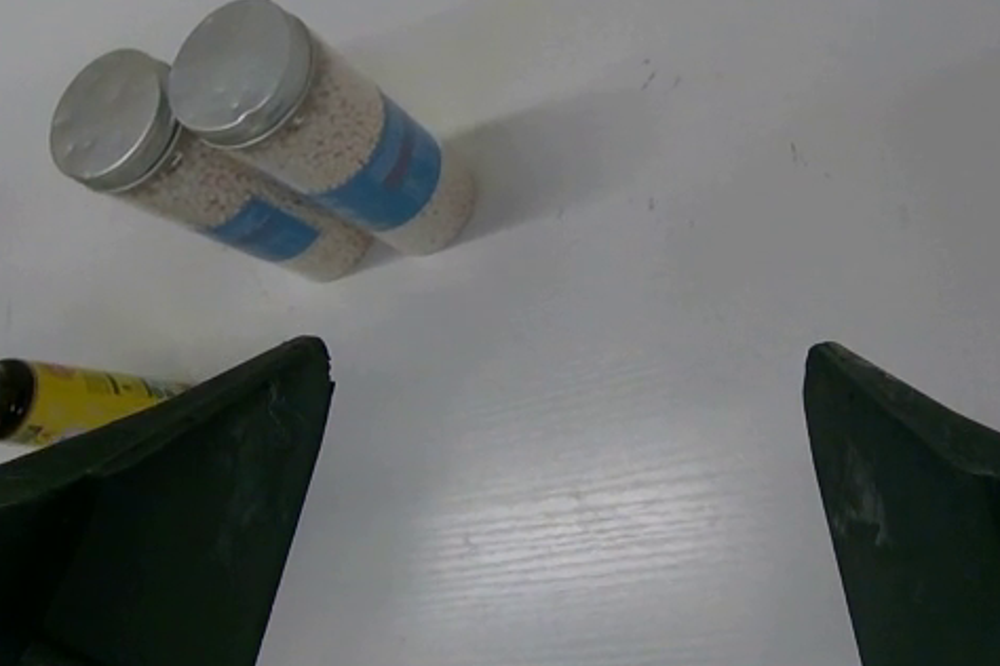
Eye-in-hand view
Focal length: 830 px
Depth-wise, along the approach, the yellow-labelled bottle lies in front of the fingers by 9.6 cm.
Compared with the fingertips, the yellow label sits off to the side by 23.2 cm left.
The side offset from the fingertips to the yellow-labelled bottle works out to 24.5 cm left.
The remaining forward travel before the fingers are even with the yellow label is 10.7 cm.
